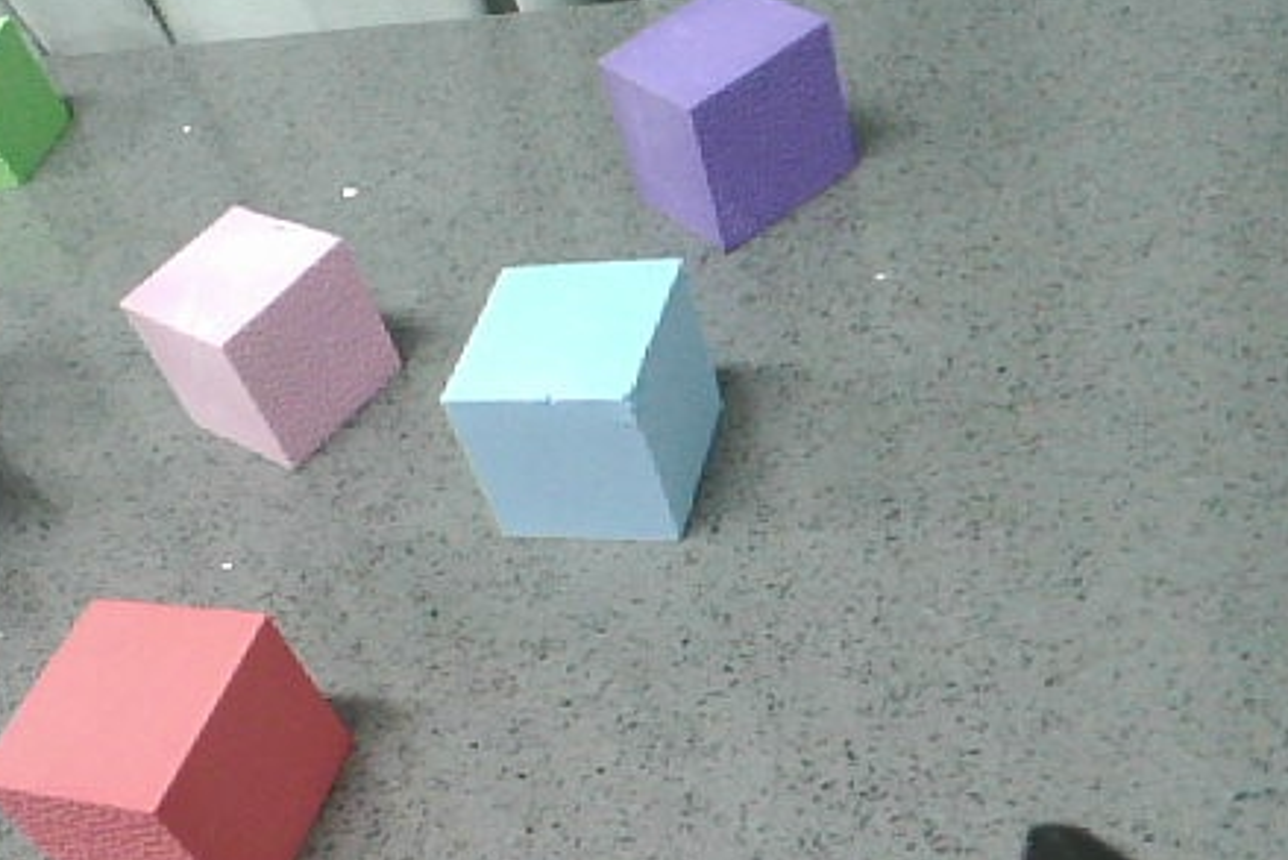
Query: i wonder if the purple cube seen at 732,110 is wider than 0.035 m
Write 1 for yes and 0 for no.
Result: 1
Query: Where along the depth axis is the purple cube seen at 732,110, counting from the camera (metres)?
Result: 0.486
